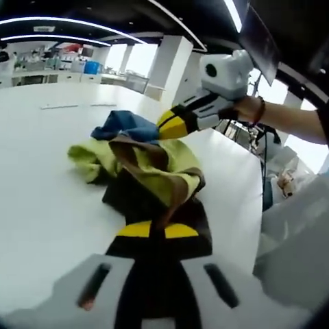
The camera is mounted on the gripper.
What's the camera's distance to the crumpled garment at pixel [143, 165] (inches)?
5.5 inches

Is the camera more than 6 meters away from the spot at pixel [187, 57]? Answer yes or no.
no

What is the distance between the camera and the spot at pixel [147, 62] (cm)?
468.8 centimeters

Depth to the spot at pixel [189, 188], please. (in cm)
13.3 centimeters

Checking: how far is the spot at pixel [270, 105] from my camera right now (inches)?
8.2 inches

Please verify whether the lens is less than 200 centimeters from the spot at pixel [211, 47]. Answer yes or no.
no

